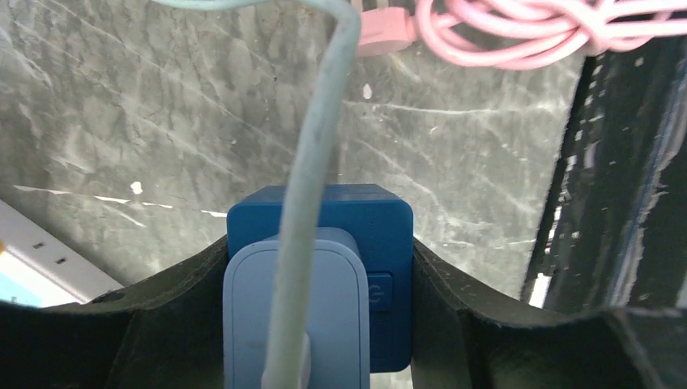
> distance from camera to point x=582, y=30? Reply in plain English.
Point x=582, y=30 sits 16.3 cm from the camera.
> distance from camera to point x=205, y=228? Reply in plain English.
Point x=205, y=228 sits 20.7 cm from the camera.
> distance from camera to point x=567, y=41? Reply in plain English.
Point x=567, y=41 sits 16.7 cm from the camera.
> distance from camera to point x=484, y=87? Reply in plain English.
Point x=484, y=87 sits 21.4 cm from the camera.
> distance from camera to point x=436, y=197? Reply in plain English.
Point x=436, y=197 sits 22.3 cm from the camera.
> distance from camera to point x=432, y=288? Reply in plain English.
Point x=432, y=288 sits 9.5 cm from the camera.
